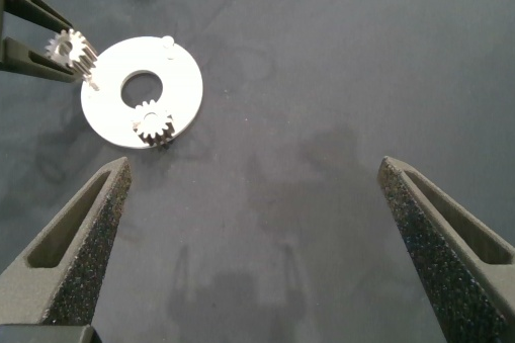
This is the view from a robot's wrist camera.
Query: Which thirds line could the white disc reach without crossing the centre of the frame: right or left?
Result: Left
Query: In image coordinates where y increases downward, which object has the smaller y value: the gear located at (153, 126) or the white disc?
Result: The white disc
